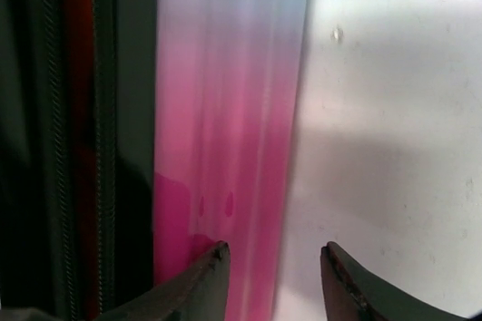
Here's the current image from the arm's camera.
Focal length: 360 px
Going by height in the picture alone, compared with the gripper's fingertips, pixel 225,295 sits lower.
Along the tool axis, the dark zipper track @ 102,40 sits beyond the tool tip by 1.2 centimetres.
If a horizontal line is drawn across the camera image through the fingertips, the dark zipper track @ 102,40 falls above it.
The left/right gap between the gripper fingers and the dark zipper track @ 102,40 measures 4.5 centimetres left.
